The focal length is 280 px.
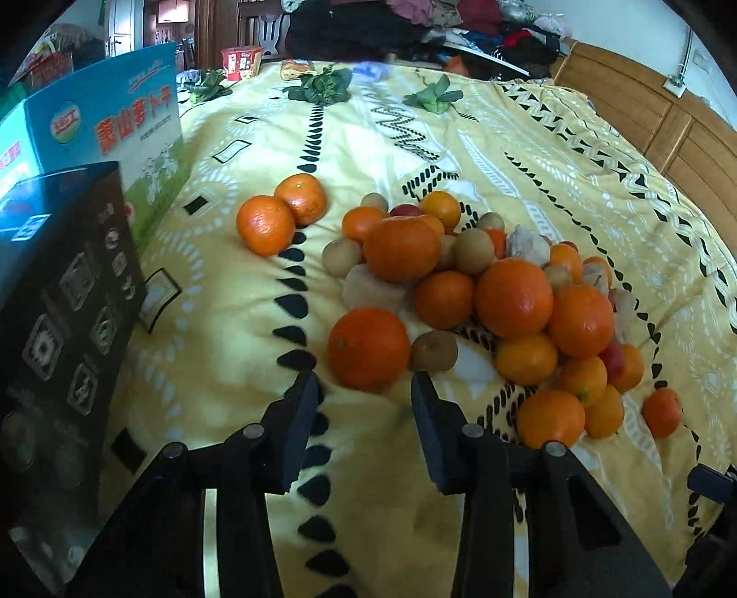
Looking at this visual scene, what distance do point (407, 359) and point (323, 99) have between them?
491 millimetres

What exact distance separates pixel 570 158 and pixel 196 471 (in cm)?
71.8

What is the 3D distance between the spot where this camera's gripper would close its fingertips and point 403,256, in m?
0.064

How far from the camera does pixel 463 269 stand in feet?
0.494

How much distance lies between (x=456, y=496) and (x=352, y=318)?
0.312 feet

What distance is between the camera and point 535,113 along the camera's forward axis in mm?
586

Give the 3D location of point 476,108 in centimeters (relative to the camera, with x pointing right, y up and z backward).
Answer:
(28.2, 51.9, -56.9)

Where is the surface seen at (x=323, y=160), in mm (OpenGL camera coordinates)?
(-44, 141, -246)

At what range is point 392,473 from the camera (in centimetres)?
10.3

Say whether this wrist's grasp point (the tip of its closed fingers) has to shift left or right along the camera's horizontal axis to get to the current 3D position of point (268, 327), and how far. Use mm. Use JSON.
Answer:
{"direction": "left", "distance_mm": 48}

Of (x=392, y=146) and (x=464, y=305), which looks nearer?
(x=464, y=305)

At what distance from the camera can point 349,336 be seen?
120 mm

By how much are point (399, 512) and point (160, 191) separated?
272 millimetres

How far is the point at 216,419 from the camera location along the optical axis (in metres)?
0.100

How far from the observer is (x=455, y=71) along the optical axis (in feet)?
2.959

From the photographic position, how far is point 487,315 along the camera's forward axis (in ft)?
0.449

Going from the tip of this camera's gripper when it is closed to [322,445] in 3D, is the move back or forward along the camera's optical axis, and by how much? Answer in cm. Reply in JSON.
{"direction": "back", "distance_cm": 2.6}

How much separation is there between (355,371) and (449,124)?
1.543 ft

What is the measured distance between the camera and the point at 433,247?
0.146 m

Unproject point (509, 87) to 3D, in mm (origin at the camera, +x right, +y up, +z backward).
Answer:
(492, 766, -671)

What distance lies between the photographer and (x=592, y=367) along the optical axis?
0.119m

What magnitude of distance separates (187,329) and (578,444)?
0.231 m

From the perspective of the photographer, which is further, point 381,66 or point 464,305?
point 381,66

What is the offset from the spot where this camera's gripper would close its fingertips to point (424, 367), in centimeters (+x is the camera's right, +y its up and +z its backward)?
(2.8, 0.5, -0.6)

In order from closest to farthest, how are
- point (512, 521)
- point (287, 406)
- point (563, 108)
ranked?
point (512, 521) → point (287, 406) → point (563, 108)

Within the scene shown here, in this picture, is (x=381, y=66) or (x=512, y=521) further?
(x=381, y=66)

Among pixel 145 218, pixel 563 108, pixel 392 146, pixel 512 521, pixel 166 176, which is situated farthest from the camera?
pixel 563 108
